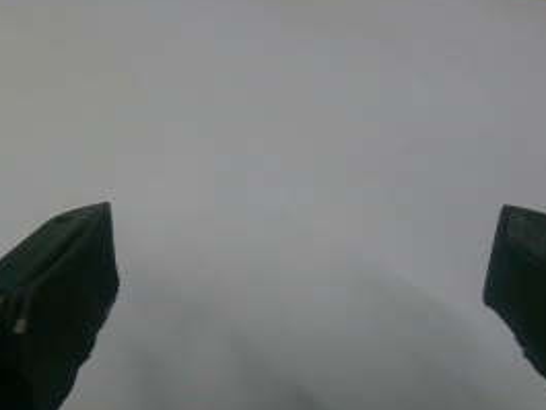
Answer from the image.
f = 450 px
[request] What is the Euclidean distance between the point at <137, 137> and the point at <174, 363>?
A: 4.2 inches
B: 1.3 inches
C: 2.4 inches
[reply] A
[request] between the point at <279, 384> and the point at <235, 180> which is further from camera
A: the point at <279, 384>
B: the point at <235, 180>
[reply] B
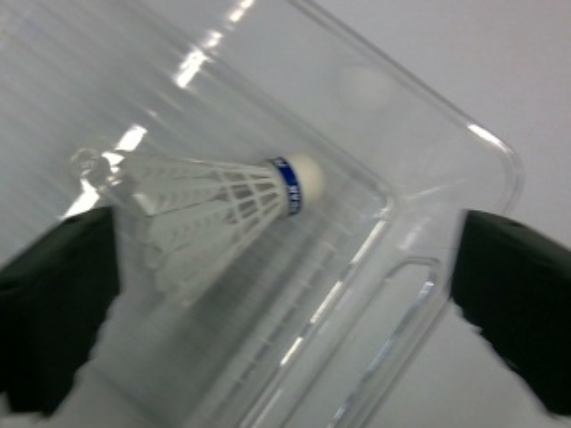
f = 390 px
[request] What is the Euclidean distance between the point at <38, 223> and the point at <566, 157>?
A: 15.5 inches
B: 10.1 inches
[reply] B
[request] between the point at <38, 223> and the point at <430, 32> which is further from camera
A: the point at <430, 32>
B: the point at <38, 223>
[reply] A
